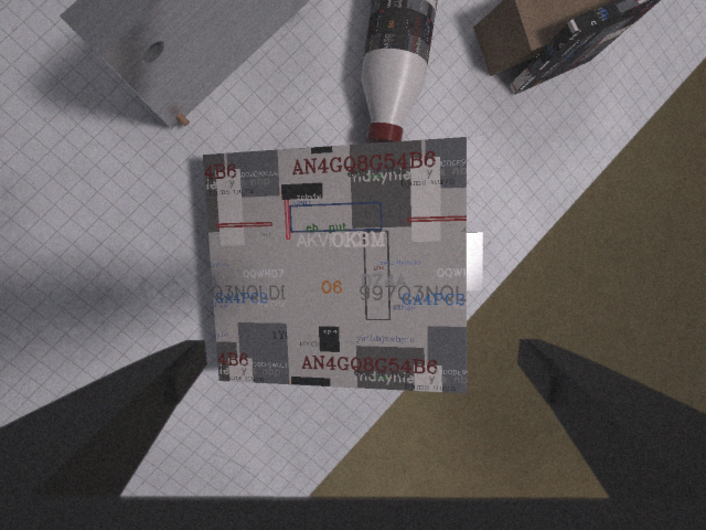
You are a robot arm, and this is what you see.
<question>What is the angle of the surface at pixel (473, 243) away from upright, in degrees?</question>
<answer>About 90°.</answer>
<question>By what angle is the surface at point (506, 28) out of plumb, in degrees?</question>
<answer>About 0°.</answer>
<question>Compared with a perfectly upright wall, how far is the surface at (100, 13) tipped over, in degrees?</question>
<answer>About 90°.</answer>
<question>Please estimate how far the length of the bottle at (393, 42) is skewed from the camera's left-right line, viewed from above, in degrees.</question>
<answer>About 82°.</answer>
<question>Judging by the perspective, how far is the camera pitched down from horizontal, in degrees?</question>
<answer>About 76°.</answer>
